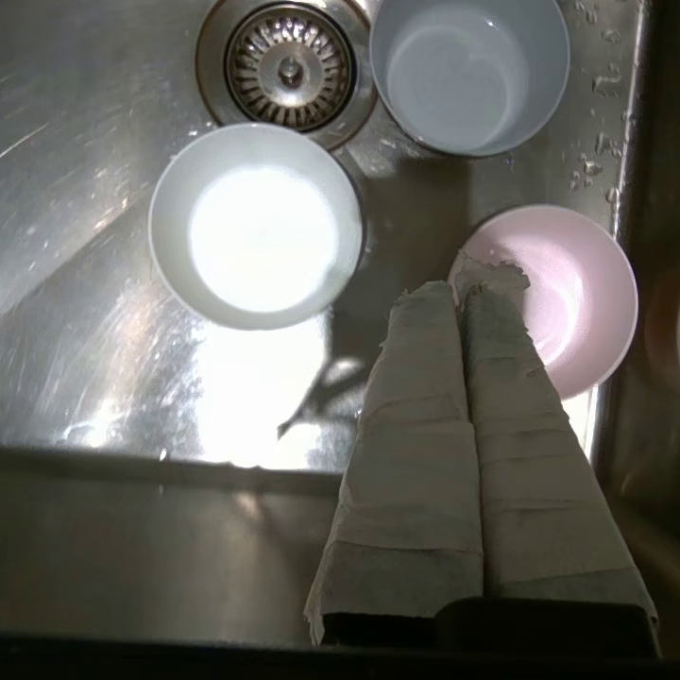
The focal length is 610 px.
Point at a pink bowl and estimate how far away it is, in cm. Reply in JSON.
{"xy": [578, 294], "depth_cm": 44.1}
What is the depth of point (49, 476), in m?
0.379
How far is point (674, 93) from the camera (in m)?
0.388
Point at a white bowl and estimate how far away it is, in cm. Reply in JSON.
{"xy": [256, 228], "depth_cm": 39.6}
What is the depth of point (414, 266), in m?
0.420
